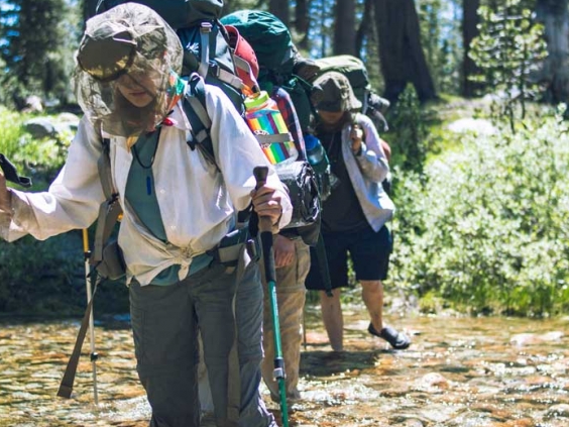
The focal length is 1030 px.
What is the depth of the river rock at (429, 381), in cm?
698.8
